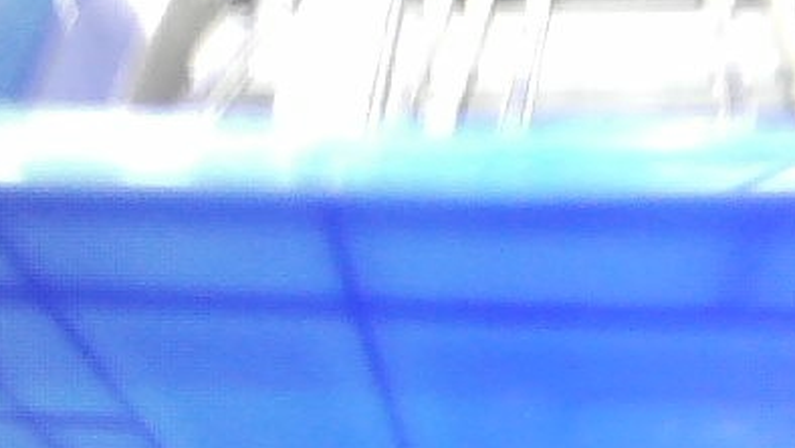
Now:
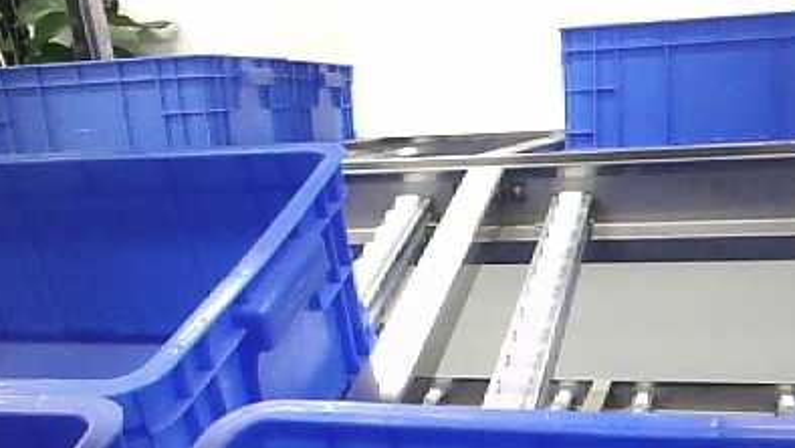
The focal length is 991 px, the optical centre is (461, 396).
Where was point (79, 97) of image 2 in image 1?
out of view
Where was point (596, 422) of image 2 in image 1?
[454, 169]
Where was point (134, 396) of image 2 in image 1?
out of view
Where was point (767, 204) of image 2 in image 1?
out of view
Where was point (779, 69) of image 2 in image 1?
out of view
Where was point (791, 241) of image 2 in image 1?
out of view
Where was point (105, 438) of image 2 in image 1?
out of view
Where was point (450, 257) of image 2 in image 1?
out of view
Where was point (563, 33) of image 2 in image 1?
out of view
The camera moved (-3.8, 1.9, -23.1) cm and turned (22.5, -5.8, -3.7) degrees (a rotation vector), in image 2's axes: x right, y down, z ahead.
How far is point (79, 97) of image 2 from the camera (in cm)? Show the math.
In image 1: out of view, so can't triangulate
Depth by eye ≈ 149.2 cm
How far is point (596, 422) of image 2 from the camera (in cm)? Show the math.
In image 1: (454, 169)
Lens distortion: small
Corrected for the turn = (454, 169) rotated by (-22.5, 5.8, 3.7) degrees = (557, 567)
Shift in y = 567 - 422 = 145 px
Pixels from centre = 567 - 396 = 171 px
Depth = (focal length × move down - pixels from centre × move ahead) / shift = (991 × 1.9 - 171 × (-23.1)) / 145 = (1882.9 - (-3950.1)) / 145 = 5833 / 145 = 40.2 cm
